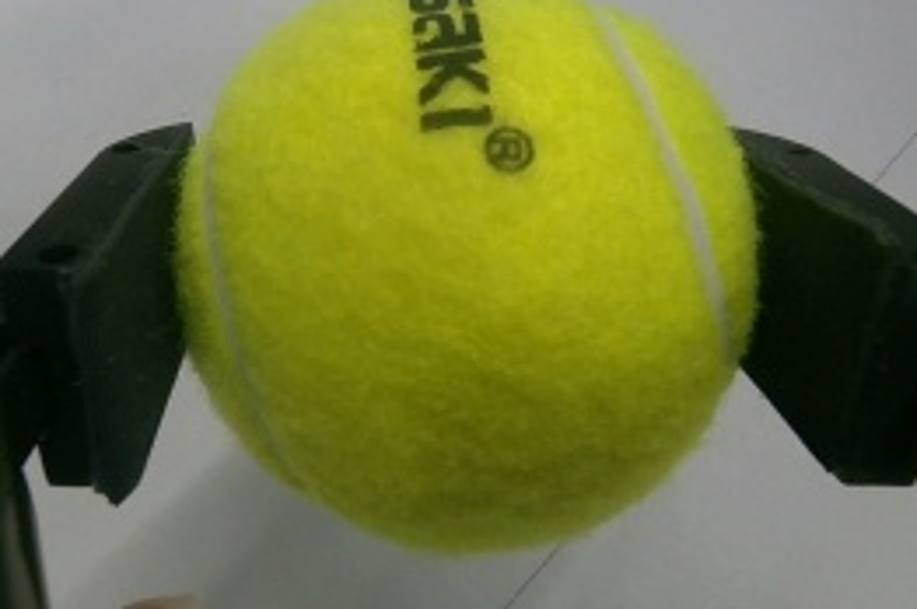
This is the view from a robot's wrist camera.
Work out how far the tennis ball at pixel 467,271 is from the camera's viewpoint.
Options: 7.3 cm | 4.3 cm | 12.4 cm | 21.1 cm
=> 7.3 cm
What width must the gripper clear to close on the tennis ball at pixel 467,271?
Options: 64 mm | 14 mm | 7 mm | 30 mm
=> 64 mm
